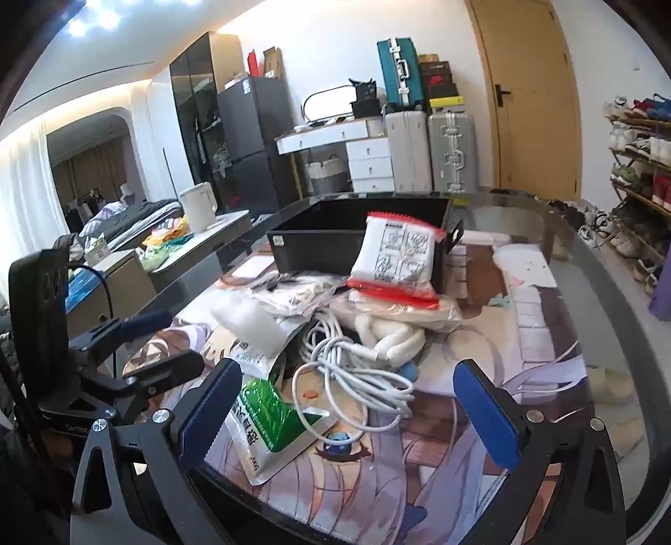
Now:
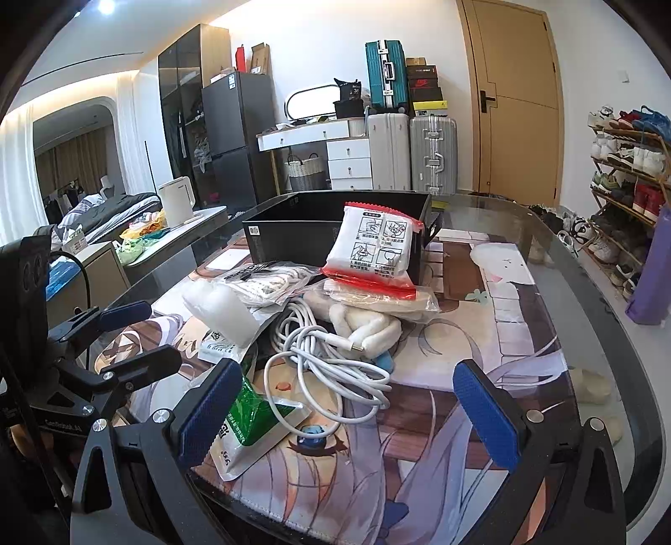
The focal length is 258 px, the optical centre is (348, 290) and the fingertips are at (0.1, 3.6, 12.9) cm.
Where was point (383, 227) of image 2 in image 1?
[406, 238]
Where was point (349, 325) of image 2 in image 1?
[374, 334]
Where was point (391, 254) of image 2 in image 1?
[414, 266]
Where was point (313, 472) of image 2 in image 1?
[338, 477]
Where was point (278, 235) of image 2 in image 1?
[302, 245]
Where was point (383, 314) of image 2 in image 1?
[407, 324]
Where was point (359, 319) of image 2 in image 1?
[384, 329]
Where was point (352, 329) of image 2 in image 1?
[377, 339]
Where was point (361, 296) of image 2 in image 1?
[385, 307]
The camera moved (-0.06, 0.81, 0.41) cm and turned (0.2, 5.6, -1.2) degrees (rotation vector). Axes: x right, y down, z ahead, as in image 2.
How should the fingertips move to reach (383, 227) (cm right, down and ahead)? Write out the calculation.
Match in image 1: (406, 238)
Lens distortion: small
Without the rotation = (406, 238) rotated by (-0.2, -5.6, 1.2) degrees = (381, 241)
Parallax in y = 241 - 227 = 14 px
Pixels from centre = 241 - 290 = -49 px
Depth = (focal length × move down - pixels from centre × move ahead) / parallax = (258 × 0.81 - (-49) × 0.41) / 14 = (208.98 - (-20.09)) / 14 = 229.07 / 14 = 16.4 cm
Right of the camera ≈ 2.3 cm
Down from the camera ≈ -4.2 cm
From the fingertips = (right, down, depth) - fingertips = (2.3, -4.2, 16.4) - (0.1, 3.6, 12.9) = (2.2, -7.8, 3.5) cm
If I closed now, would that point be between the fingertips? no
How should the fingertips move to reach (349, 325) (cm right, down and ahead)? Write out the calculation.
Match in image 1: (374, 334)
Lens distortion: too large to triangulate
Estimated depth ≈ 17.3 cm
Right of the camera = (x - centre x) × depth / focal length = (349 - 348) × 17.3 / 258 = 0.1 cm
Down from the camera = (y - centre y) × depth / focal length = (325 - 290) × 17.3 / 258 = 2.3 cm
From the fingertips = (right, down, depth) - fingertips = (0.1, 2.3, 17.3) - (0.1, 3.6, 12.9) = (0.0, -1.3, 4.4) cm
If I closed now, would that point be between the fingertips? no
